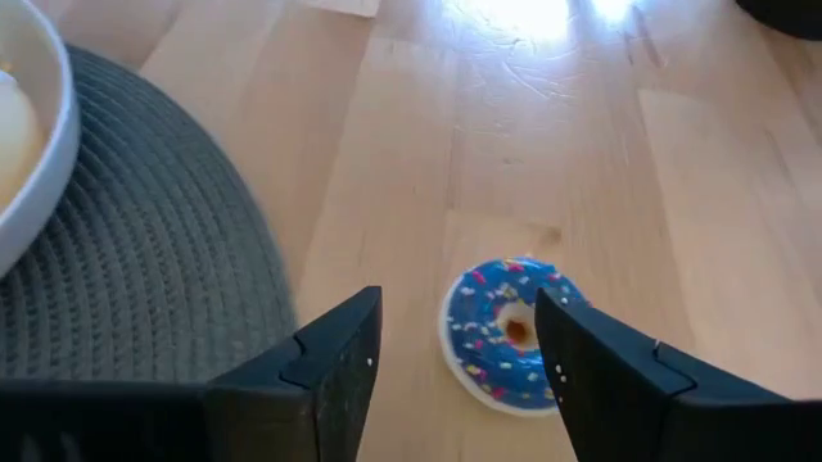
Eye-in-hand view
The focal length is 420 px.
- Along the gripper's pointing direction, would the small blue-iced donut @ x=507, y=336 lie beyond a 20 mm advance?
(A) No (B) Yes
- (A)
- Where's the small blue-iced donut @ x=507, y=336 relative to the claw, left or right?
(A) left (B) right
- (B)
